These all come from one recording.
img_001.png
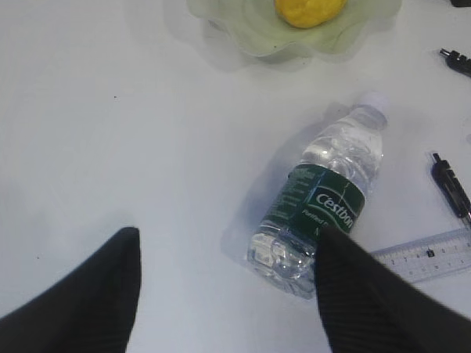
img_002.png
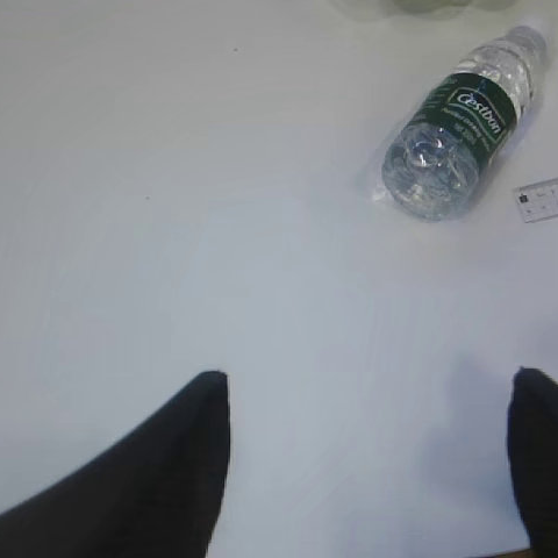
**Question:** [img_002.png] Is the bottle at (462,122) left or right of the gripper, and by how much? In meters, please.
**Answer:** Taken left-right from the claw, the bottle at (462,122) is located 0.061 m right.

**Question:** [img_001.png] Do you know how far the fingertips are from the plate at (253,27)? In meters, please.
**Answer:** The separation between the fingertips and the plate at (253,27) measures 0.344 m.

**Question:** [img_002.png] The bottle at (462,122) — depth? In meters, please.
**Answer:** The picture puts the bottle at (462,122) at a depth of 0.359 m.

